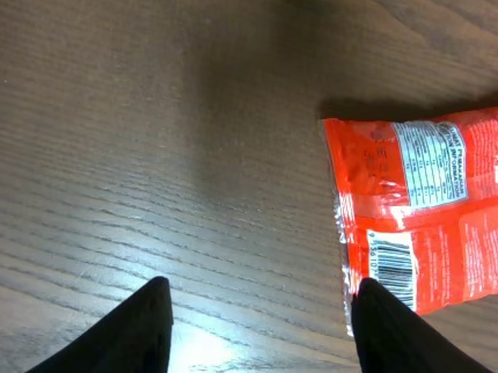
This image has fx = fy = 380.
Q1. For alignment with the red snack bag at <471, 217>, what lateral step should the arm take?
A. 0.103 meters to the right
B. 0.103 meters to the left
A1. A

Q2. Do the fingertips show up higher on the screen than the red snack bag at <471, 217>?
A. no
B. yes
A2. A

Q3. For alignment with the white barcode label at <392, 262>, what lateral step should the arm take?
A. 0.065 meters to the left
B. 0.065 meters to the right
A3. B

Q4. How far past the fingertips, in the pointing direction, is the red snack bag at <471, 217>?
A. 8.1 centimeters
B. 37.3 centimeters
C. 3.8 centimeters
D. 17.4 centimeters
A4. A

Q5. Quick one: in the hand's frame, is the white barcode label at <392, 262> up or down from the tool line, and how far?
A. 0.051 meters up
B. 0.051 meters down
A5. B

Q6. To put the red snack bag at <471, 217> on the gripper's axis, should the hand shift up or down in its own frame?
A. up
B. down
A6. B

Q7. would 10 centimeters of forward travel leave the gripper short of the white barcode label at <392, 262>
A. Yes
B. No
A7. B

